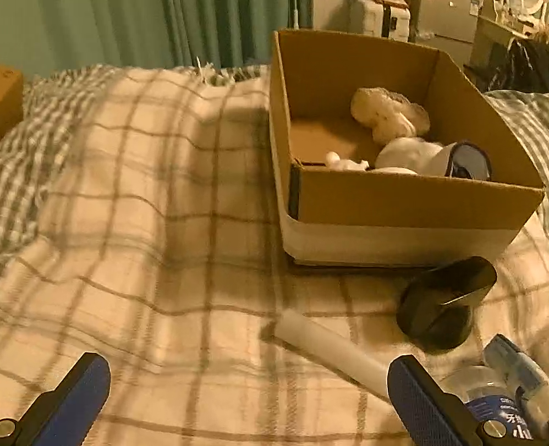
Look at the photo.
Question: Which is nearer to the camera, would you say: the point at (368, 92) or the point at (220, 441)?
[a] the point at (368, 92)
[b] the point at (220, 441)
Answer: [b] the point at (220, 441)

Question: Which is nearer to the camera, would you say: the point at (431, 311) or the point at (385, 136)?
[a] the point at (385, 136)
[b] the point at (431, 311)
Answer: [b] the point at (431, 311)

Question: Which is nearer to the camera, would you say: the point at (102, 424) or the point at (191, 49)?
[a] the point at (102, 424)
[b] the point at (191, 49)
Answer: [a] the point at (102, 424)

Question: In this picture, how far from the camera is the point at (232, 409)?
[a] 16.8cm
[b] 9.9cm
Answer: [a] 16.8cm

